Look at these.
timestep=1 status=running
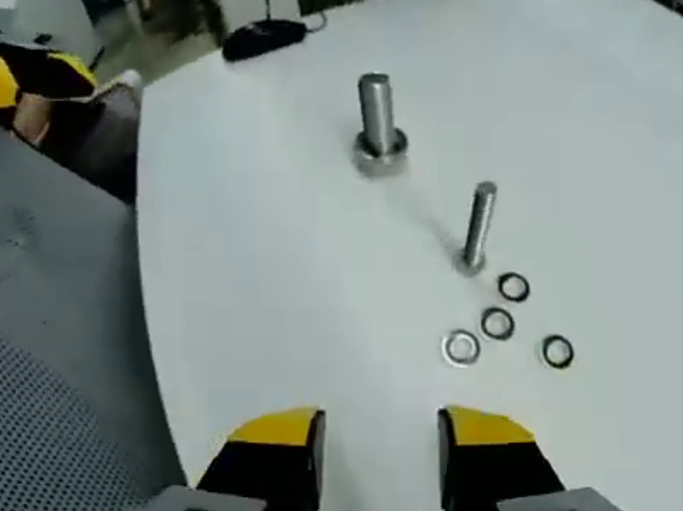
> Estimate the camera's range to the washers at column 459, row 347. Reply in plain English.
Relative to the camera, the washers at column 459, row 347 sits at a depth of 166 millimeters.
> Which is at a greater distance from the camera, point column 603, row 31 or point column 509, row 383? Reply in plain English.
Comparing point column 509, row 383 and point column 603, row 31, the more distant object is point column 603, row 31.
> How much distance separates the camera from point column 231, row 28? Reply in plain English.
Measured from the camera, point column 231, row 28 is 1698 millimeters away.
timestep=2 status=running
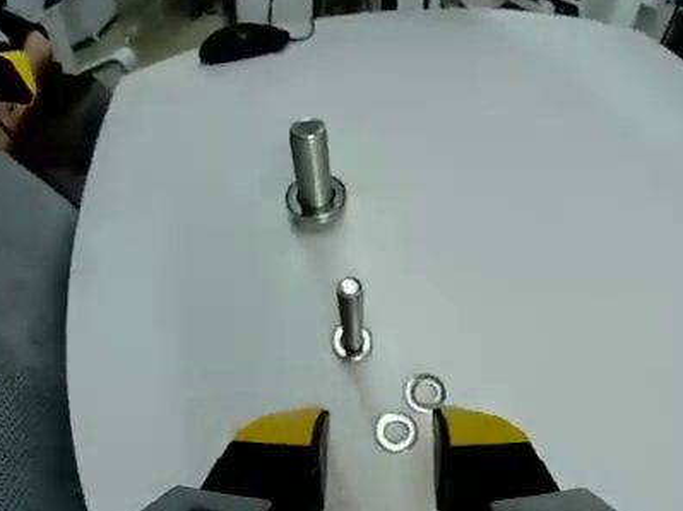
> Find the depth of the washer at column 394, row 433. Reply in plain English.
From where the picture was taken, the washer at column 394, row 433 is about 151 millimeters away.
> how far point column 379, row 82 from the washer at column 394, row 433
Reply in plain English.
The distance separating point column 379, row 82 and the washer at column 394, row 433 is roughly 302 millimeters.
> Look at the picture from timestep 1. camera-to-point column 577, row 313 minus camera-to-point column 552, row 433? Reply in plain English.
Seen from the camera, point column 577, row 313 lies further off than point column 552, row 433 by about 29 millimeters.
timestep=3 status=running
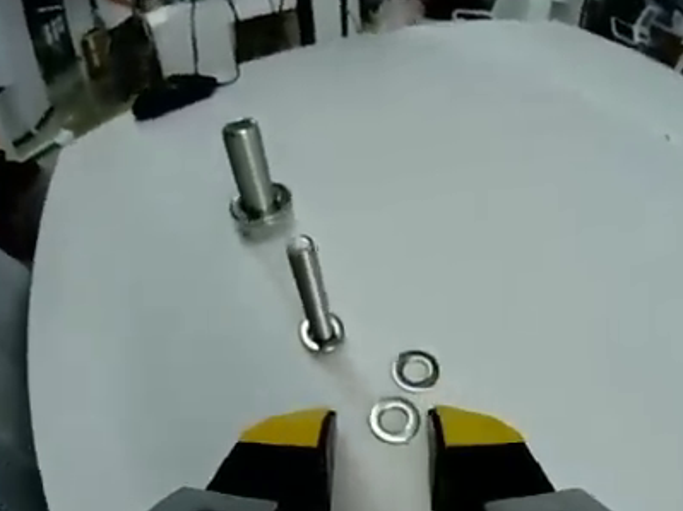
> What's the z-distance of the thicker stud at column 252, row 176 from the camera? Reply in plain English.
From the viewpoint of this photo, the thicker stud at column 252, row 176 is 181 millimeters away.
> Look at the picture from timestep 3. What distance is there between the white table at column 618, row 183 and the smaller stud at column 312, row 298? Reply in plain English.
The direct distance between the white table at column 618, row 183 and the smaller stud at column 312, row 298 works out to 251 millimeters.
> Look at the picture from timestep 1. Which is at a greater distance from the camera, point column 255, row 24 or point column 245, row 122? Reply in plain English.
Of the two, point column 255, row 24 and point column 245, row 122, the farther is point column 255, row 24.
